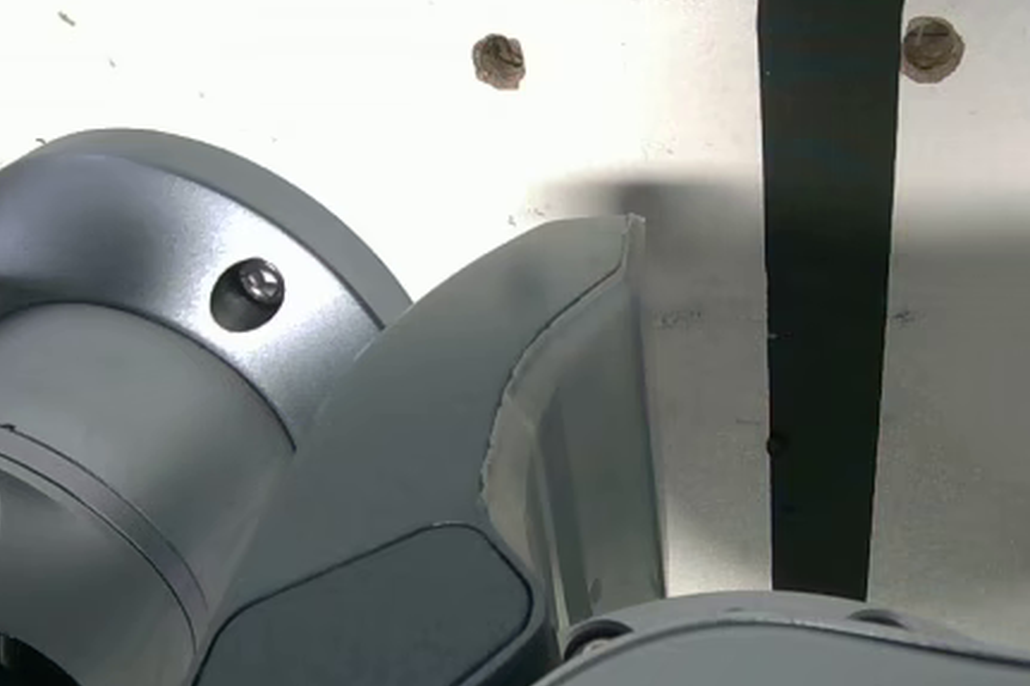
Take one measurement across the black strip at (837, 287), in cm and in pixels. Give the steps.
Physical size ≈ 1.9 cm
Edge pixels: (767, 284), (884, 290)
Size in pixels = sqrt((884 - 767)^2 + (290 - 284)^2) = 117 px
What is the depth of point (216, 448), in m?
0.159
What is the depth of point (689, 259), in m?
0.159
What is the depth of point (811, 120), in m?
0.141
